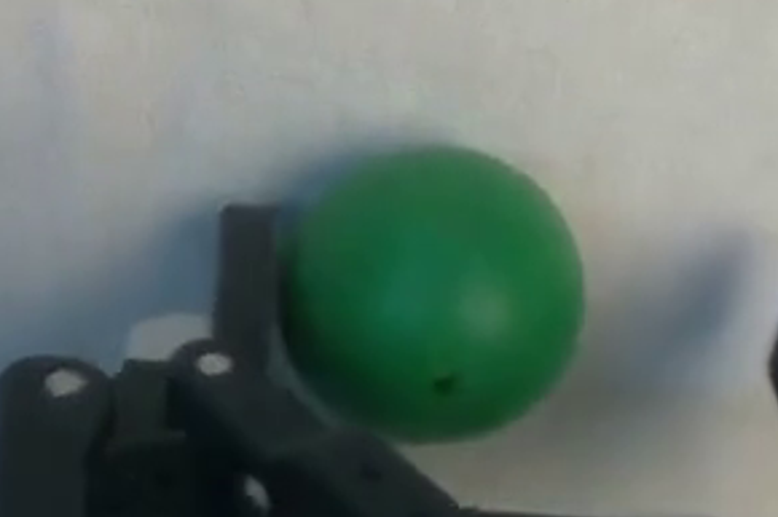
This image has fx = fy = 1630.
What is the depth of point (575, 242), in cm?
23.7
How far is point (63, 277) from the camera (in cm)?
25.5
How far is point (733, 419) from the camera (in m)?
0.285
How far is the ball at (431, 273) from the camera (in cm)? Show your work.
Physical span ≈ 4.2 cm
Endpoints: (427, 145), (438, 439)
Span in pixels = √((438 − 427)² + (439 − 145)²) = 294 px
Depth = focal length × physical span ÷ span in pixels = 1630 × 4.2 ÷ 294 = 23.3 cm
